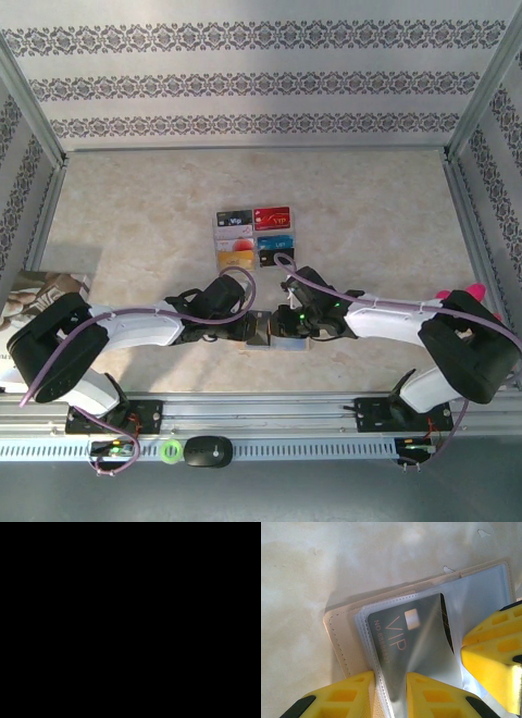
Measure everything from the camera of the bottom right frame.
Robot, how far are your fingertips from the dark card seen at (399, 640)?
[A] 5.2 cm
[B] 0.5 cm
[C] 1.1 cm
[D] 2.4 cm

[D]

